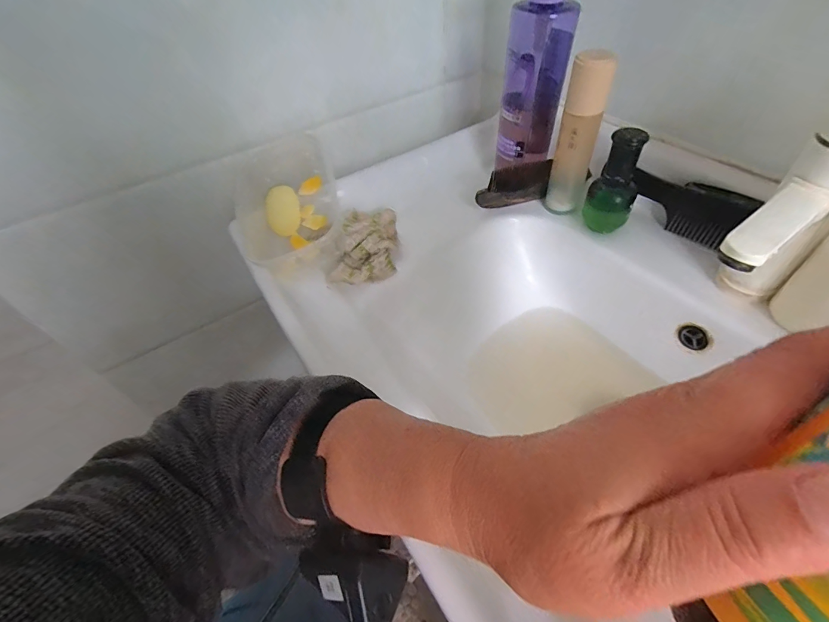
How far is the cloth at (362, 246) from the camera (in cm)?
43.4
